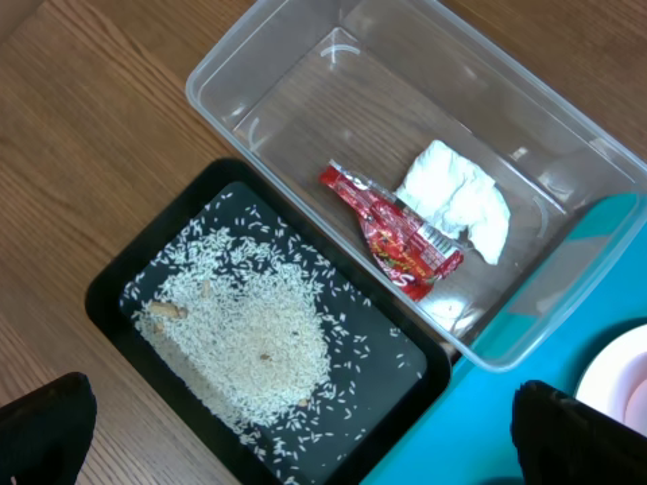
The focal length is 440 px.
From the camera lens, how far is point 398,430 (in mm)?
368

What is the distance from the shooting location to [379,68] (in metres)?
0.43

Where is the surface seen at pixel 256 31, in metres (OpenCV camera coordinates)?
(-0.054, -0.171, 0.351)

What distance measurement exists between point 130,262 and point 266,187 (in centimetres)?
14.1

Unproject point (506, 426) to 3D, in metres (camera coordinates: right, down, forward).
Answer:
(0.156, 0.158, 0.379)

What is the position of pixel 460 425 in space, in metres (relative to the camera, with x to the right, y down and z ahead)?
(0.117, 0.157, 0.379)

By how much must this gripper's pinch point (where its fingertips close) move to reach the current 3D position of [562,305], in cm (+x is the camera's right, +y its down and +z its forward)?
(16.5, 0.8, 20.3)

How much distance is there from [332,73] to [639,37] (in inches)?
11.98

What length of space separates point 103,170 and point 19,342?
0.18 meters

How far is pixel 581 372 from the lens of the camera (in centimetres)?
38.5

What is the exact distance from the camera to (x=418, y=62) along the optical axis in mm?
398

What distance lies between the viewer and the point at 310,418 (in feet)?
1.25

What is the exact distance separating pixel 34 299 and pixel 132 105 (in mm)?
212

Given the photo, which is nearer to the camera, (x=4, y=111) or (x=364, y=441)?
(x=364, y=441)

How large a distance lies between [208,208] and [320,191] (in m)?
0.11

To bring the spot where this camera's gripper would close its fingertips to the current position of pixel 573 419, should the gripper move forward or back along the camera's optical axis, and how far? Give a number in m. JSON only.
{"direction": "back", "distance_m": 0.018}

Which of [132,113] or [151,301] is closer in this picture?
[151,301]

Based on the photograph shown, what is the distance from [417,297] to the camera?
1.194 ft

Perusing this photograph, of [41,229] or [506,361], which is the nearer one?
[506,361]

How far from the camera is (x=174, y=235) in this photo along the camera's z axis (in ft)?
1.34

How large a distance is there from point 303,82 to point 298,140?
6.0 centimetres

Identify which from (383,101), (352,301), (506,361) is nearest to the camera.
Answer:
(506,361)

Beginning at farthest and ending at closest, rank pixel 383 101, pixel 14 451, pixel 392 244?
pixel 383 101, pixel 392 244, pixel 14 451

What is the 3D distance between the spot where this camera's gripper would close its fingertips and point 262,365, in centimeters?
30.7

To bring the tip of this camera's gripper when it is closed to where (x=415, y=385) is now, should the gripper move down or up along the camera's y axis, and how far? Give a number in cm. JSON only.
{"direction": "down", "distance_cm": 9.1}

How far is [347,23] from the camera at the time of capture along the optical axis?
42.6cm

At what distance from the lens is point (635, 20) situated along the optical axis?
44.2cm
